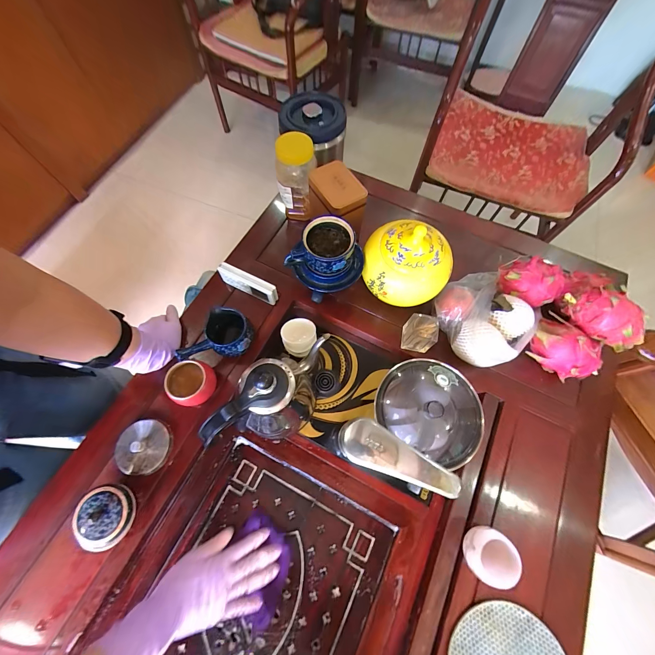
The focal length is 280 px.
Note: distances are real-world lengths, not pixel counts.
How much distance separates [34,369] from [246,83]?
1427 millimetres

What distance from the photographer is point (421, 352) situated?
53.2cm

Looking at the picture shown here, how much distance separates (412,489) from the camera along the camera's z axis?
47.2cm

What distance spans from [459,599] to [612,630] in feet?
5.26

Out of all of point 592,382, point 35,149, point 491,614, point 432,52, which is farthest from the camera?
point 432,52

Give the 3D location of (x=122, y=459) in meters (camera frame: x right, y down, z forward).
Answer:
(-0.316, 0.204, 0.434)

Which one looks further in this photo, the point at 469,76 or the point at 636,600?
the point at 469,76

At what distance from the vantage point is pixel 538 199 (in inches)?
38.72

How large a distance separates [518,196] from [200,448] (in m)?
1.22

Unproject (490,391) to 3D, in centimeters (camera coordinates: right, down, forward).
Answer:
(29.9, 11.7, 51.5)

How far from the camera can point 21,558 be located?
404 millimetres

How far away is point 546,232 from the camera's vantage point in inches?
42.08

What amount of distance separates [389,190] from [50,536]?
90.1cm

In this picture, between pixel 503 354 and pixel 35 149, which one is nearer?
pixel 503 354

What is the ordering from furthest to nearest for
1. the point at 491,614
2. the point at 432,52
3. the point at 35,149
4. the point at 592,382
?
1. the point at 432,52
2. the point at 35,149
3. the point at 592,382
4. the point at 491,614

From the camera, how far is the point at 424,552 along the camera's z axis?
0.44 meters

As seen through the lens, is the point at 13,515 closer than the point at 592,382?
Yes

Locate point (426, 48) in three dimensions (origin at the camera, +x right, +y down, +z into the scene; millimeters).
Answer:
(511, -1435, 1448)

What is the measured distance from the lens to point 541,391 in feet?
1.70

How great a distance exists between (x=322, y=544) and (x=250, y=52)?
5.483ft

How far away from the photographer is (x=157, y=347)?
460 mm

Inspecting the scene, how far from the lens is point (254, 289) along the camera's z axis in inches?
20.98

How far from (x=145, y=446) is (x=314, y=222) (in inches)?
17.61
